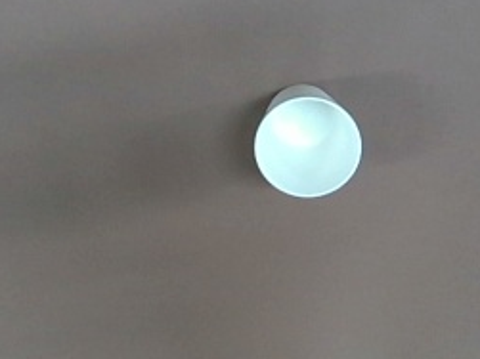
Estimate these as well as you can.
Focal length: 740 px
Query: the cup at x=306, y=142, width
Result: ~0.080 m
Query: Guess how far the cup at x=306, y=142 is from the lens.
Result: ~0.559 m
